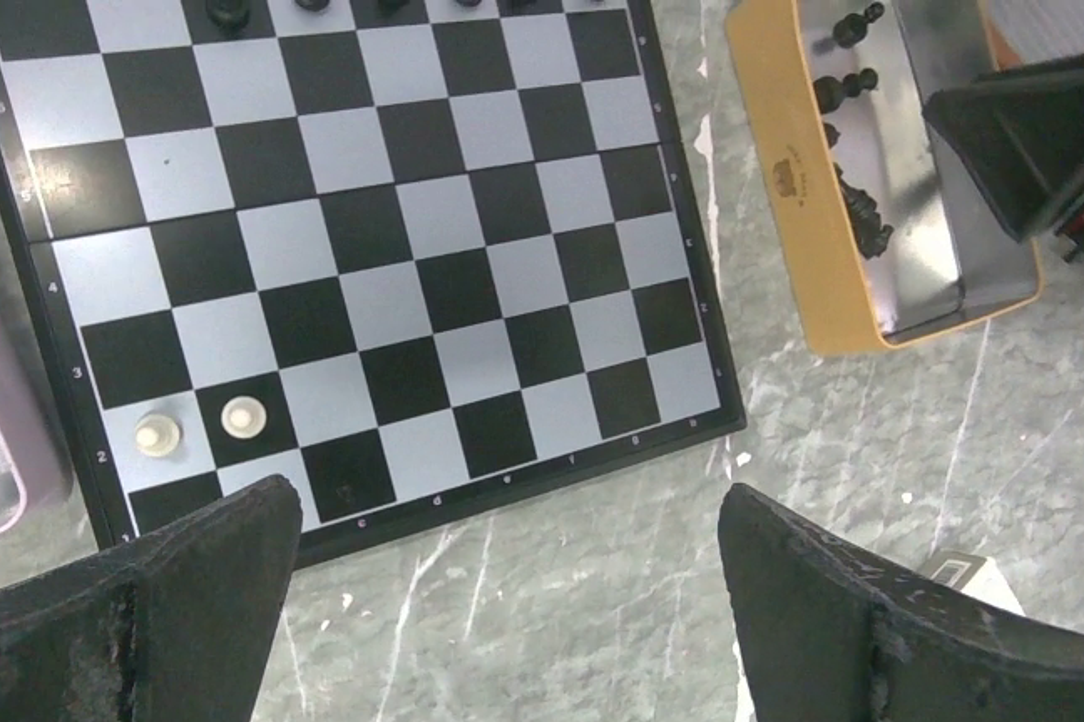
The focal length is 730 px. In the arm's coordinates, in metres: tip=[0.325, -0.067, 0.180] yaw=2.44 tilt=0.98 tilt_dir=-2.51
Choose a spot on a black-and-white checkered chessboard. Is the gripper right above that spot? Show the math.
Black-and-white checkered chessboard: pixel (352, 216)
Where the gripper would land: (396, 464)
Gap right in the picture ≈ -0.020 m
Gap up in the picture ≈ 0.101 m
Picture right, in the arm's axes = (cos(yaw), sin(yaw)) = (cos(2.44), sin(2.44)) = (-0.764, 0.645)
Picture up, in the arm's axes = (-sin(yaw), cos(yaw)) = (-0.645, -0.764)
Move = gap right × picture right + gap up × picture up = -0.020 × (-0.764, 0.645) + 0.101 × (-0.645, -0.764) = (-0.050, -0.090) m
Goal = tip + move = (0.325, -0.067) + (-0.050, -0.090) = (0.275, -0.157) m
Distance to move = √((-0.050)² + (-0.090)²) = 0.103 m
Lined up (within 0.02 m)? 0.103 ≥ 0.02, so no
